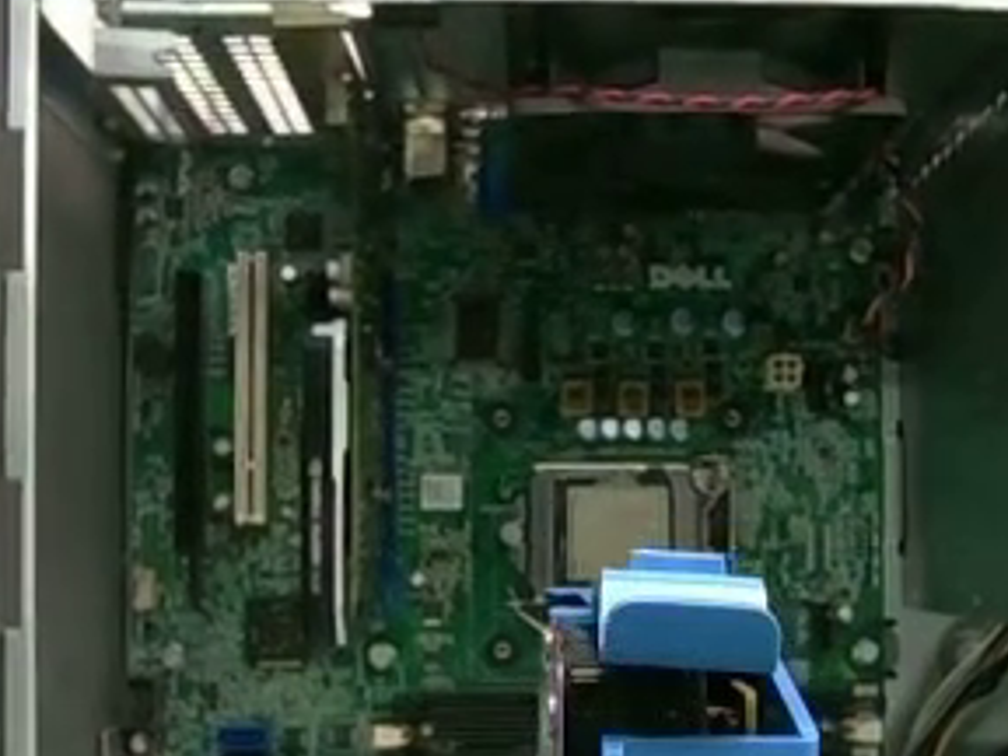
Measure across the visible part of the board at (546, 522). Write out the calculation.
Real size ~ 24.4 cm
Endpoints: (132, 520), (885, 524)
Size in the image = sqrt((885 - 132)**2 + (524 - 520)**2) = 753 px
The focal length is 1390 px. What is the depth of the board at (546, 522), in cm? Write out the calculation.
Distance = focal length * real size / size in the image = 1390 * 24.4 / 753 = 45.0 cm
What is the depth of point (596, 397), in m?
0.451
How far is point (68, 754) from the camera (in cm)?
39.3
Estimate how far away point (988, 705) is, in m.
0.460
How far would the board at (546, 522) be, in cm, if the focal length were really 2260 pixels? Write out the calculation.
Distance = focal length * real size / size in the image = 2260 * 24.4 / 753 = 73.2 cm
